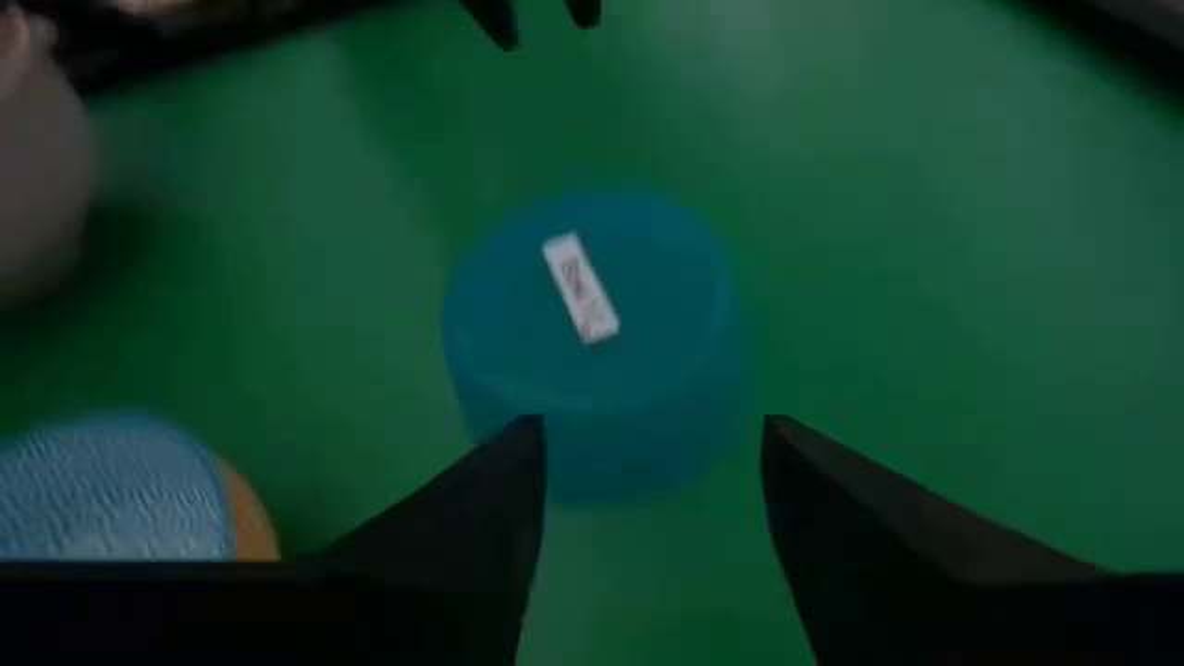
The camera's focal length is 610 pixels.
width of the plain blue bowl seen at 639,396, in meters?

0.091 meters.

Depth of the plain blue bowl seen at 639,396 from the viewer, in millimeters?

173 millimeters.

